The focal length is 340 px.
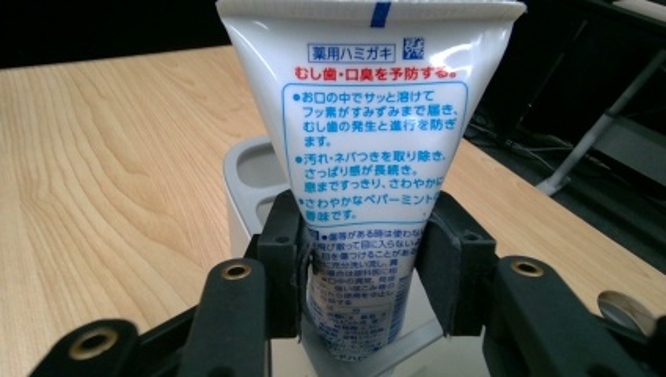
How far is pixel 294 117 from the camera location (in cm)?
7.2

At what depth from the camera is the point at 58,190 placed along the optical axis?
25.9 centimetres

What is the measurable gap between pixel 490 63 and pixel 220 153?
0.286 m

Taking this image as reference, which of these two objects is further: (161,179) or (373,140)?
(161,179)

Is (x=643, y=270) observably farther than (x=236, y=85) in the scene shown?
No

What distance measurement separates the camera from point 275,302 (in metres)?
0.075

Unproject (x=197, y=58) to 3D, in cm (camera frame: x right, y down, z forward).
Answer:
(-17.7, -16.9, 44.4)

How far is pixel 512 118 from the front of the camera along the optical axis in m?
1.650

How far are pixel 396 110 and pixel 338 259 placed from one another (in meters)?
0.038

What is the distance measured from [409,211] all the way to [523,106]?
70.33 inches

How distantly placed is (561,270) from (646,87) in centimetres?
138.5

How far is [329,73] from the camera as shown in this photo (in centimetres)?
7.0

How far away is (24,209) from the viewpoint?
0.242 m

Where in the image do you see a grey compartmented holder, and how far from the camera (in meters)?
(256,168), 0.162 meters

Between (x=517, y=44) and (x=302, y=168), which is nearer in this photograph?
(x=302, y=168)

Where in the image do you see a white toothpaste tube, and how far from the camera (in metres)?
(369, 134), 0.074 metres

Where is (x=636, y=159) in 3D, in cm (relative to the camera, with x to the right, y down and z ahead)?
(115.4, -10.9, 128.5)

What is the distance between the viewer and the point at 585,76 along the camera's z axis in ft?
4.916

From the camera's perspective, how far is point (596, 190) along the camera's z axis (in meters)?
1.529
